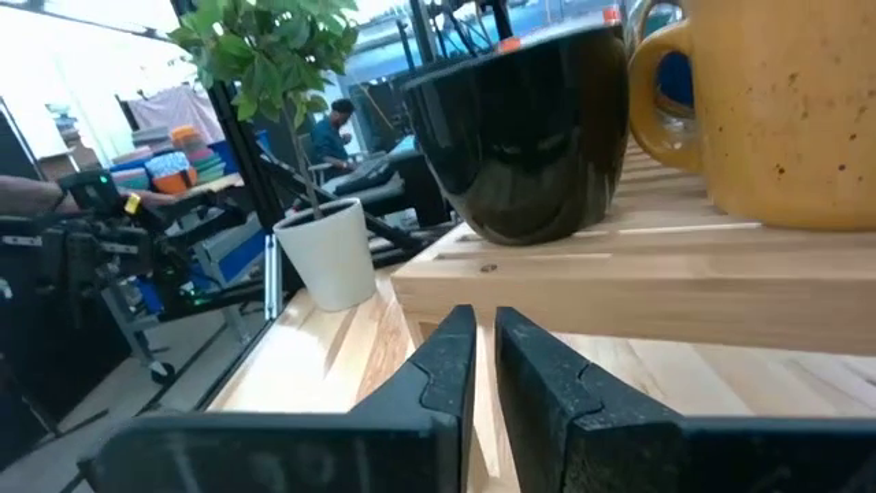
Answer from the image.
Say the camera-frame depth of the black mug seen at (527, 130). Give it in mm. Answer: 191 mm
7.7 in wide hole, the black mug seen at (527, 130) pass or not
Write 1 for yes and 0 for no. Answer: 1
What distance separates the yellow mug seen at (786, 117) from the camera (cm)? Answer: 15.5 cm
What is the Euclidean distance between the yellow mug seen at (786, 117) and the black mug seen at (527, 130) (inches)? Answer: 3.6 in
